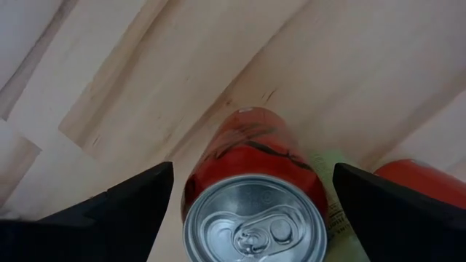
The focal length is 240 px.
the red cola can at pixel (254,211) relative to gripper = 0.003 m left, 0.002 m down, 0.024 m back
